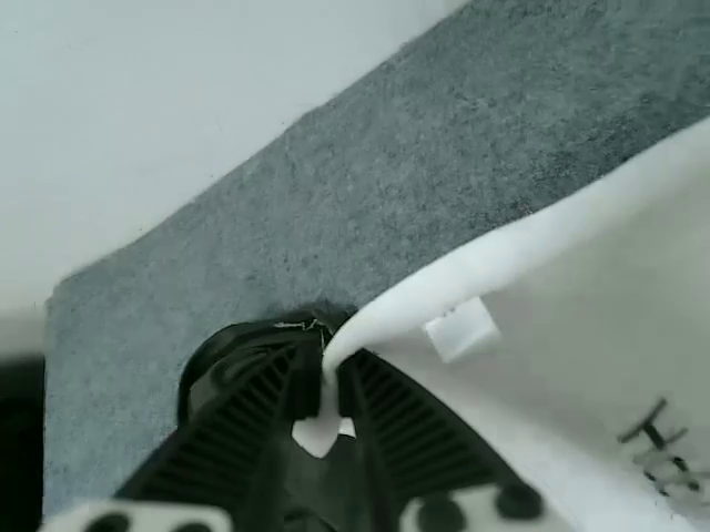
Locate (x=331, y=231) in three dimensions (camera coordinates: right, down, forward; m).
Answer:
(-0.018, -0.030, 0.407)

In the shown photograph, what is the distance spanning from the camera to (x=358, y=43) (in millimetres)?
423

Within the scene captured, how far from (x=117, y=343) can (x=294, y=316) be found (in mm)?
222

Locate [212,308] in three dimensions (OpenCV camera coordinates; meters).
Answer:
(-0.125, 0.036, 0.445)

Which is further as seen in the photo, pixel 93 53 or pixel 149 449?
pixel 149 449

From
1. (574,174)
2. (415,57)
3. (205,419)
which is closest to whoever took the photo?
(205,419)

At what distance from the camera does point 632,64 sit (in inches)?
12.94

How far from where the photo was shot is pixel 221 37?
38.8cm

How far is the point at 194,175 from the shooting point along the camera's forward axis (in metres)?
0.495

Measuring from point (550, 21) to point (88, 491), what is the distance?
21.49 inches

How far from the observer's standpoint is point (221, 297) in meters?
0.444

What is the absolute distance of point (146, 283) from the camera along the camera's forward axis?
50.5 cm

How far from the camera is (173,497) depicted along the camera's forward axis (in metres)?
0.078

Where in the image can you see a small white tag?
(462, 329)

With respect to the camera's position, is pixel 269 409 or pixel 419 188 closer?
pixel 269 409

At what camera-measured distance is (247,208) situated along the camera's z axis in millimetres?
467

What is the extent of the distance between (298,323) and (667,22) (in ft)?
1.051

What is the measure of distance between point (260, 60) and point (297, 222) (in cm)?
13.5
